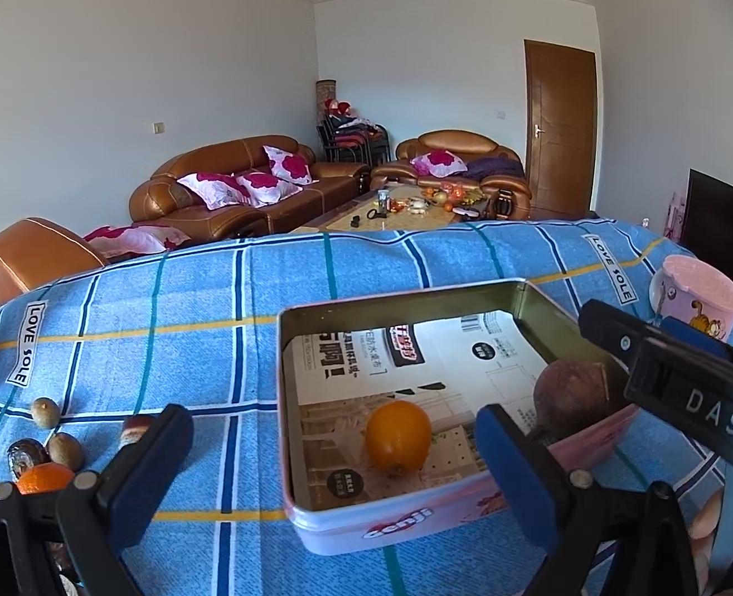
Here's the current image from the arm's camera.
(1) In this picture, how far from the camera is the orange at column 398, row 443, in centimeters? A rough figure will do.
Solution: 15 centimeters.
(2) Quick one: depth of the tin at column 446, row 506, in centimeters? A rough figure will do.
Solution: 12 centimeters.
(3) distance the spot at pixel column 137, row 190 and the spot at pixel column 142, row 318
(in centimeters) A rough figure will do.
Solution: 234 centimeters.
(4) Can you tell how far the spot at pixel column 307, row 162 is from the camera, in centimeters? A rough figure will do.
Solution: 328 centimeters.
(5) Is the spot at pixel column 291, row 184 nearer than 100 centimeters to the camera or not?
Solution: No.
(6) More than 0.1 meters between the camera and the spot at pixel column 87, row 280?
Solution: Yes.
